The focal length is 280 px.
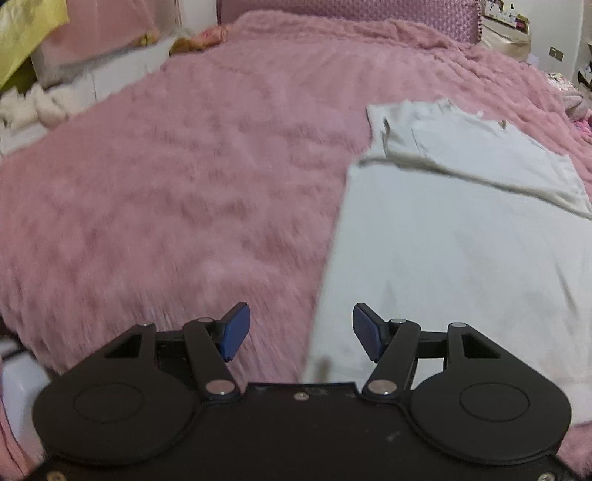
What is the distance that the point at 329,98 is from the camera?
540 millimetres

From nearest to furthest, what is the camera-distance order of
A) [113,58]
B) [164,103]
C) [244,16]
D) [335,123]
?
[335,123] → [164,103] → [113,58] → [244,16]

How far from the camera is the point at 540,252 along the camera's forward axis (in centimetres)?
24.5

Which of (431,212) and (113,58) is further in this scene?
(113,58)

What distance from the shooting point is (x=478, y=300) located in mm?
220

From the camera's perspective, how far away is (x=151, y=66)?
3.630 feet

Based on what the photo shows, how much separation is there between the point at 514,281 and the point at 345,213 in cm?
20.3

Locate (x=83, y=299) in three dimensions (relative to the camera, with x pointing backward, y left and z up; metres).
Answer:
(-0.230, 0.240, -0.063)

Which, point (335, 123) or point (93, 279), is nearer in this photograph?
point (93, 279)

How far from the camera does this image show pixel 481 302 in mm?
218

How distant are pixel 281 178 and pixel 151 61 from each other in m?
1.423

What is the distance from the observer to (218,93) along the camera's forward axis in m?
0.580

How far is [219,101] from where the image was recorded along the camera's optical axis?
1.761 ft

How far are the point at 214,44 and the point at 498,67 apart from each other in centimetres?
159.7

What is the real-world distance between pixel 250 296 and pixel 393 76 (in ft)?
2.478

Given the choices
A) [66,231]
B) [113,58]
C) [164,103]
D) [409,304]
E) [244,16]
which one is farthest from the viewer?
[244,16]

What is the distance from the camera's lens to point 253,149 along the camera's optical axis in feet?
1.296

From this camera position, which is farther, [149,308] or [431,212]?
[431,212]

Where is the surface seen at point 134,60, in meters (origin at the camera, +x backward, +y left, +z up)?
(-1.017, 0.879, 0.944)

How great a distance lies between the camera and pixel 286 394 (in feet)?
0.197

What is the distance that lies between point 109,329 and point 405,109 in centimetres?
55.0

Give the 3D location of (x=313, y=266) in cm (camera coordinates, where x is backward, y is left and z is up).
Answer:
(-25.8, -1.0, -2.4)

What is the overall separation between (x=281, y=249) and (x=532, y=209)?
0.352 m
